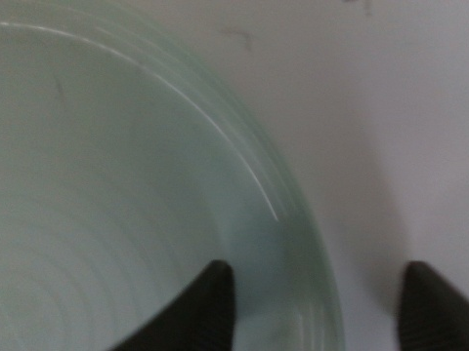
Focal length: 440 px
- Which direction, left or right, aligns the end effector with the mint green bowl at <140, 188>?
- left
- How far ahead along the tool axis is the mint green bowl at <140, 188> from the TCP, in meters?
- 0.020m
